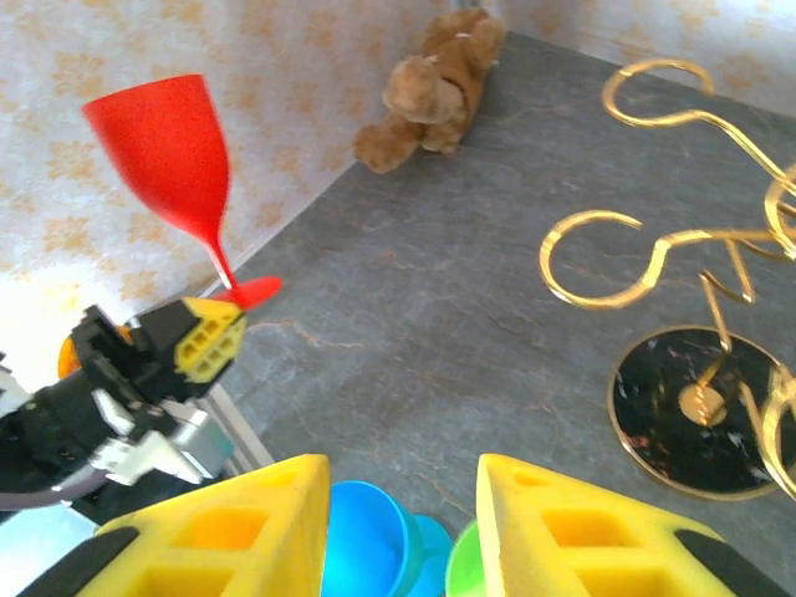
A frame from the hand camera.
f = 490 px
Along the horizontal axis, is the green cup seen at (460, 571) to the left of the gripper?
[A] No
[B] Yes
[A] No
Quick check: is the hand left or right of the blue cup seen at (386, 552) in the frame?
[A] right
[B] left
[A] right
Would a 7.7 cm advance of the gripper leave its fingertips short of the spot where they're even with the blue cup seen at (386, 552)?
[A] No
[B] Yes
[B] Yes
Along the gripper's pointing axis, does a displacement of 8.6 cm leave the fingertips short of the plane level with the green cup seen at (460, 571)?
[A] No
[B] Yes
[B] Yes
